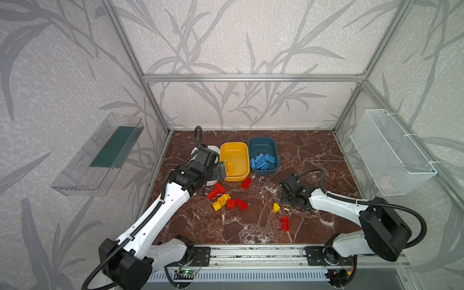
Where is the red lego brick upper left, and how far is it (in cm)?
(219, 189), 91.9 cm
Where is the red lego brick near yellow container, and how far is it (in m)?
(248, 181), 0.961 m
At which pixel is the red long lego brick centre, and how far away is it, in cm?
(239, 202), 88.9 cm
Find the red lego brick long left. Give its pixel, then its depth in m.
(212, 195), 0.903 m
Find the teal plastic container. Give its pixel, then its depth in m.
(257, 145), 1.132 m
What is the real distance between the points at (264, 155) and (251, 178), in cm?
15.0
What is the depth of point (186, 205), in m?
0.897
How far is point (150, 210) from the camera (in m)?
0.447
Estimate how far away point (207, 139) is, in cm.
117.9
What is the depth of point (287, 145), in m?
1.147
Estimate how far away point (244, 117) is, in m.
1.198
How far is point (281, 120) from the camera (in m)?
1.229
